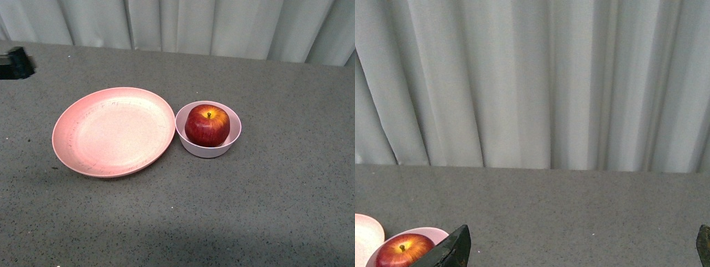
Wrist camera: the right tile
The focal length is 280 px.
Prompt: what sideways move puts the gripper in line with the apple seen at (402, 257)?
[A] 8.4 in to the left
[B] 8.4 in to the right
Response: A

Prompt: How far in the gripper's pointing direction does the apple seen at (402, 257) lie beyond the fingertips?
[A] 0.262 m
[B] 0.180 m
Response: B

